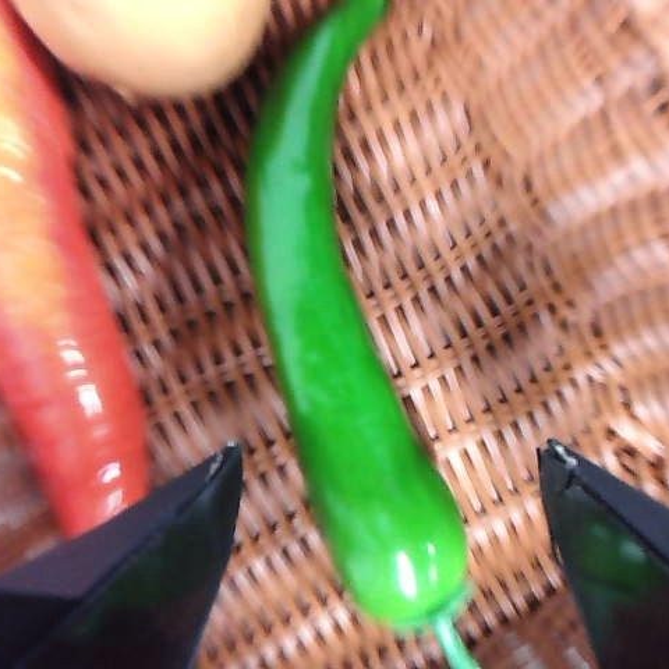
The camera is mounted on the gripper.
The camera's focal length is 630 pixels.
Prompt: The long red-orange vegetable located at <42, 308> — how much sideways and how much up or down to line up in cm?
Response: Move 7.9 cm to the left and 2.7 cm up to align with the long red-orange vegetable located at <42, 308>.

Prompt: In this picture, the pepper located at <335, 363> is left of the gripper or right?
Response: left

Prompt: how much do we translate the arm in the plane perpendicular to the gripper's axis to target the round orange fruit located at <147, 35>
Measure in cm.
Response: Go 5.3 cm to the left and 8.4 cm up.

